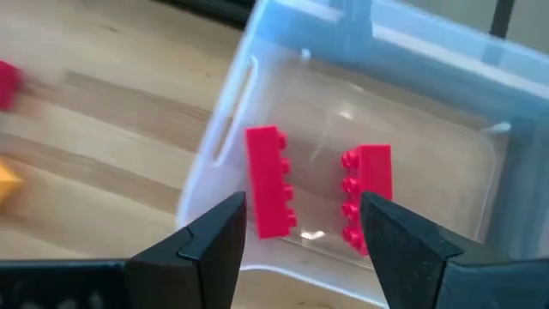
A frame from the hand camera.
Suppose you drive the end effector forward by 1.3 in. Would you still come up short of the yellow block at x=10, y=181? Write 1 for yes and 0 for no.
1

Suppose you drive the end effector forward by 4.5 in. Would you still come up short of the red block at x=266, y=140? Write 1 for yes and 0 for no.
0

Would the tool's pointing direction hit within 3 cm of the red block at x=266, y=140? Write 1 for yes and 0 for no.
1

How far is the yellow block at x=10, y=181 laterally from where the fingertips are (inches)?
Lining my fingers up with the yellow block at x=10, y=181 takes a sideways move of 7.2 in to the left.

